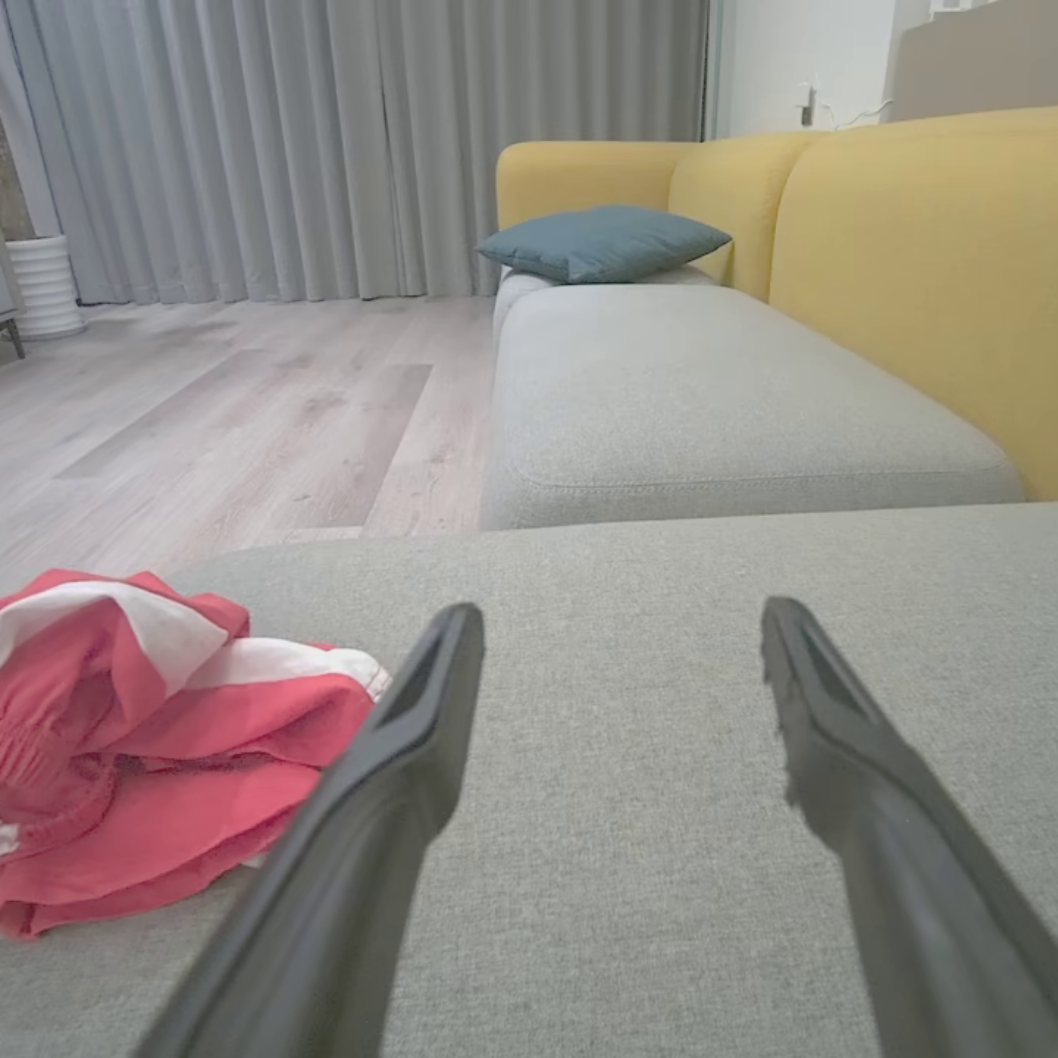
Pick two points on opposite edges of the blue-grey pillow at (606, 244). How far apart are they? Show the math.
True span ≈ 62.2 cm
Opposite edges: (481, 244), (723, 244)
Apparent span = 723 - 481 = 242 px
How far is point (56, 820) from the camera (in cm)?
25.0
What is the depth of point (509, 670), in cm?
35.5
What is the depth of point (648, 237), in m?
1.713
